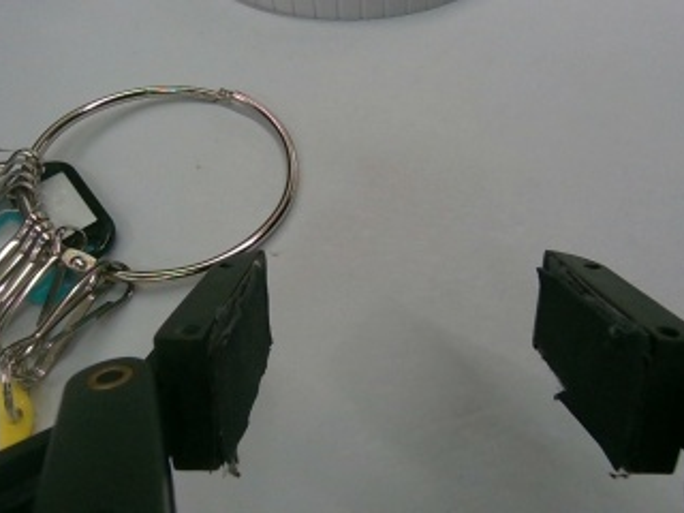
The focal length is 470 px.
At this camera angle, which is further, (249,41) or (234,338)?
(249,41)

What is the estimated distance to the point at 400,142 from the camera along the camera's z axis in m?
0.167

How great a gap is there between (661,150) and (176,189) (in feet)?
0.563

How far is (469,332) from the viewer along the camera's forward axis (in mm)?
130

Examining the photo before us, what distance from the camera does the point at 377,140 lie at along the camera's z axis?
0.554 feet

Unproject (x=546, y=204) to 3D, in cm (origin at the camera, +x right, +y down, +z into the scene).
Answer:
(6.8, -1.7, 15.1)

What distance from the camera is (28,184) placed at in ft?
0.500

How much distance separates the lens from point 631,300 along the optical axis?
0.071 meters

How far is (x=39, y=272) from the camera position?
134 millimetres

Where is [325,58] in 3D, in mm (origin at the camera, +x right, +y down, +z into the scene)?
(-7, -82, 193)

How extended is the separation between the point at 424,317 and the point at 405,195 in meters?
0.044

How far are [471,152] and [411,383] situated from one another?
8.6 cm

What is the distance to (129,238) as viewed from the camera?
5.99 inches

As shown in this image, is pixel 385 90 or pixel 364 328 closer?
pixel 364 328

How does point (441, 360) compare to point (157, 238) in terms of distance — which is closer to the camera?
point (441, 360)

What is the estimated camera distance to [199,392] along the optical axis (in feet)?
0.221

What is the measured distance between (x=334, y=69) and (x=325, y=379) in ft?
0.414
